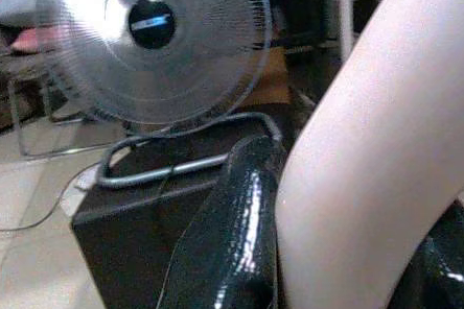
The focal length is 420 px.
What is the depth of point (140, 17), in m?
0.756
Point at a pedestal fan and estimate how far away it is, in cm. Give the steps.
Position in the image: (152, 16)
Opposite edges: (46, 64), (268, 12)
Apparent span = √((268 - 46)² + (64 - 12)²) = 228 px
Actual span ≈ 41.9 cm
Depth = focal length × actual span / apparent span = 420 × 41.9 / 228 = 77.2 cm
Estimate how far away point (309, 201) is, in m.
0.061
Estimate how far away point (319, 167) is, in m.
0.061
